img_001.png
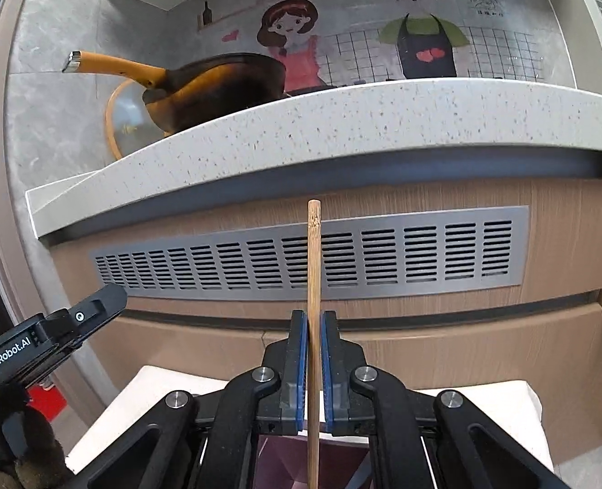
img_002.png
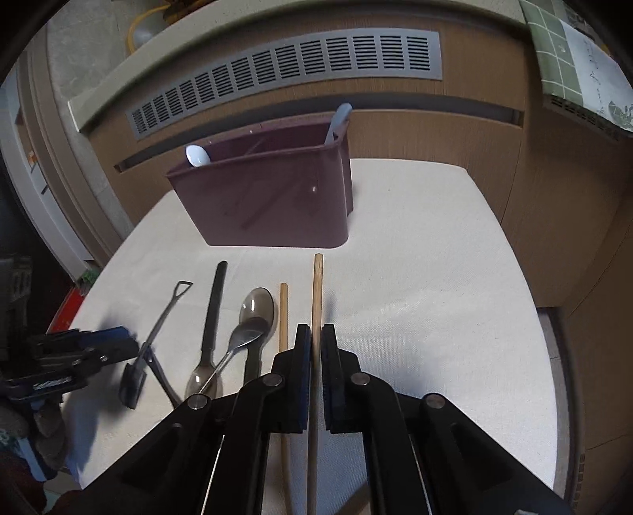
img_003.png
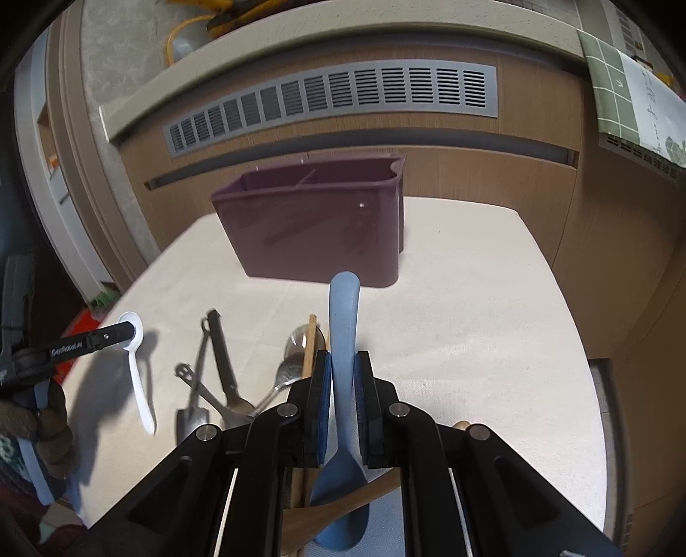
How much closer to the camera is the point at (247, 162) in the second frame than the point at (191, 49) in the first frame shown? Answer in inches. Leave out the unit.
22.6
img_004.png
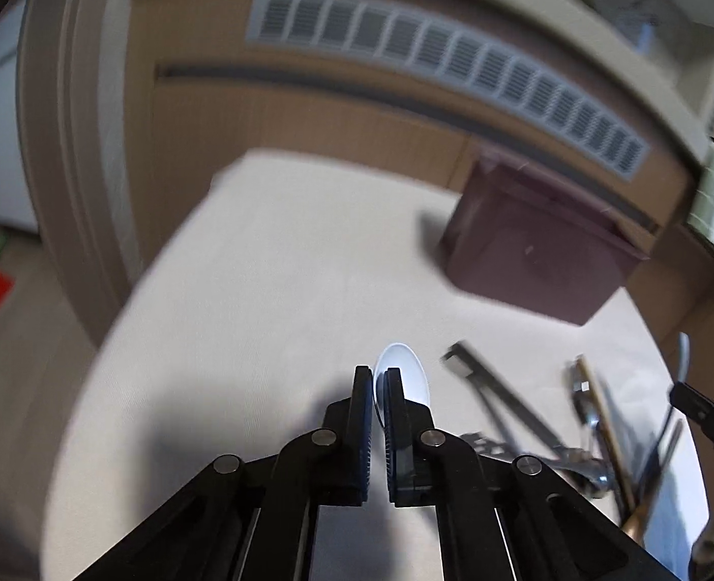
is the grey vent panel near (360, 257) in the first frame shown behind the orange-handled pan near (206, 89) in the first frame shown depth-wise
No.
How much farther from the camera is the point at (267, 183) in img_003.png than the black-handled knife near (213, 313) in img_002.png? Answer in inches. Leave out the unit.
2.9
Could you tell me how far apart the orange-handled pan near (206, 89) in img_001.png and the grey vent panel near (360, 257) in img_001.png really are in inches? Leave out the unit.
15.3
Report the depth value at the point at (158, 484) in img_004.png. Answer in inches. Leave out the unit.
4.2
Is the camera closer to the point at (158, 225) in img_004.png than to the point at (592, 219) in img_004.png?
No.
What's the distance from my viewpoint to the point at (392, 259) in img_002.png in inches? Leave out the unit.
8.4
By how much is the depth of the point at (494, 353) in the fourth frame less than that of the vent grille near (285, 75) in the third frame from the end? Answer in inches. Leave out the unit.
2.3
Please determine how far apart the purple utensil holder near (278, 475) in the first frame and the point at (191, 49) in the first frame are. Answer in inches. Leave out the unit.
44.1
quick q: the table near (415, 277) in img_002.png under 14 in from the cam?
Yes.
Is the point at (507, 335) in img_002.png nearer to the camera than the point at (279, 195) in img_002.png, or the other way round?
point at (507, 335) in img_002.png
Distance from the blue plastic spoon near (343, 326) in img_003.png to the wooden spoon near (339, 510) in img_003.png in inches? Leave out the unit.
3.5
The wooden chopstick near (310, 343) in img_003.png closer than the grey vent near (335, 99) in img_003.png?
Yes.
